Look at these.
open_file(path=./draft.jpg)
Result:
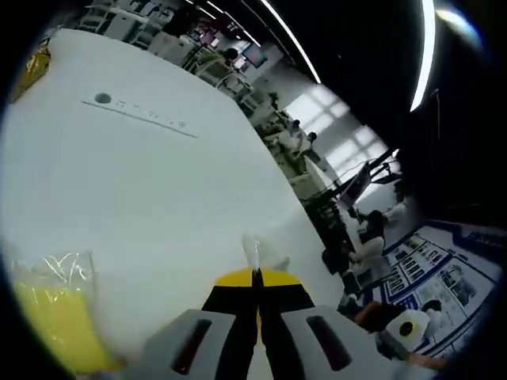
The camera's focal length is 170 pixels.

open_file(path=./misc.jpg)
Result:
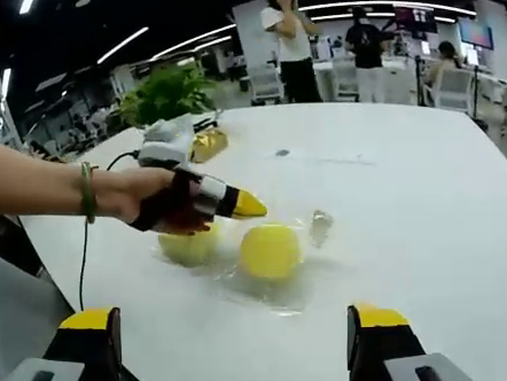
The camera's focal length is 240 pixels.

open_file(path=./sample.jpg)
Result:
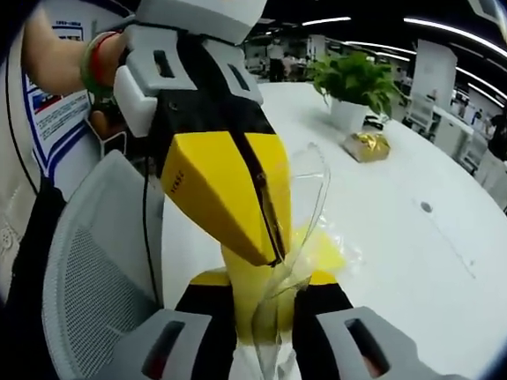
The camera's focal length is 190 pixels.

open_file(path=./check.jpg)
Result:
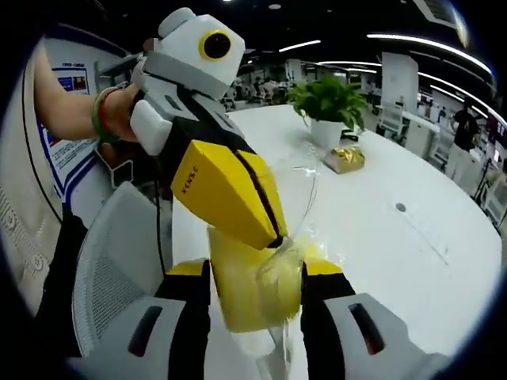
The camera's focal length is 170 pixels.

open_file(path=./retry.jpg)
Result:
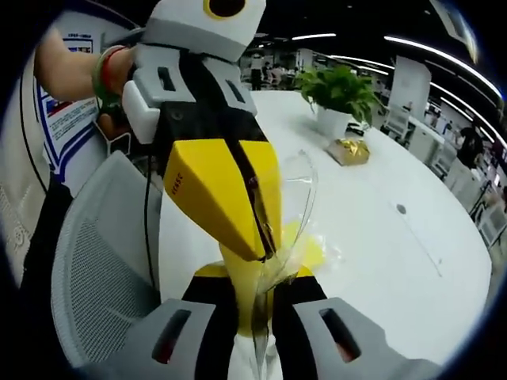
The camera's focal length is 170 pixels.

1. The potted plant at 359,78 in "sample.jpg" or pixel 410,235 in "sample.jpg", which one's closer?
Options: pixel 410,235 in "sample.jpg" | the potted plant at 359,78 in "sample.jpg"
pixel 410,235 in "sample.jpg"
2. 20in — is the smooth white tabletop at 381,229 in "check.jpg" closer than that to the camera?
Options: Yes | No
Yes
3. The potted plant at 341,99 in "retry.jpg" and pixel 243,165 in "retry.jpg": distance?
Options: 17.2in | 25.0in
25.0in
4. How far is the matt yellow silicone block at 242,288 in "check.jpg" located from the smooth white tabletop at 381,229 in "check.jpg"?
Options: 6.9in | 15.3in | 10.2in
15.3in
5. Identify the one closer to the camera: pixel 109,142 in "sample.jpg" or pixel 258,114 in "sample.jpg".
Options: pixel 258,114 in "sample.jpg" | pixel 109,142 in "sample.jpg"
pixel 258,114 in "sample.jpg"
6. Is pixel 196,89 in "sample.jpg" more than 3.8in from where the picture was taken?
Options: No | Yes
No
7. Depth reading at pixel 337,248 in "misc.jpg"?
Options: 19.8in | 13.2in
13.2in
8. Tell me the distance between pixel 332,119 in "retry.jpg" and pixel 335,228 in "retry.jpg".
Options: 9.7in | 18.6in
18.6in
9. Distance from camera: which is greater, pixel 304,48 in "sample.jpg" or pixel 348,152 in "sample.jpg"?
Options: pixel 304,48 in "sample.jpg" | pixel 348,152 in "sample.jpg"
pixel 304,48 in "sample.jpg"
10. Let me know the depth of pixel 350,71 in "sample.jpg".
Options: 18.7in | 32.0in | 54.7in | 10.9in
18.7in
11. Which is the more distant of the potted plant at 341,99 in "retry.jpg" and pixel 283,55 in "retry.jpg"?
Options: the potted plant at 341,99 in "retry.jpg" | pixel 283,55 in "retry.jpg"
pixel 283,55 in "retry.jpg"
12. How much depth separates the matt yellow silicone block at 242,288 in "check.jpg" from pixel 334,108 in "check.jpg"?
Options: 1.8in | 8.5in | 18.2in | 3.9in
18.2in
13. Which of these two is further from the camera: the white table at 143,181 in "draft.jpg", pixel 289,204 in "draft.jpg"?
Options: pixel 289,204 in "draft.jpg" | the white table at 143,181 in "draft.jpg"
pixel 289,204 in "draft.jpg"
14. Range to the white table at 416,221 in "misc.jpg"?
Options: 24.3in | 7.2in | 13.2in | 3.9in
13.2in
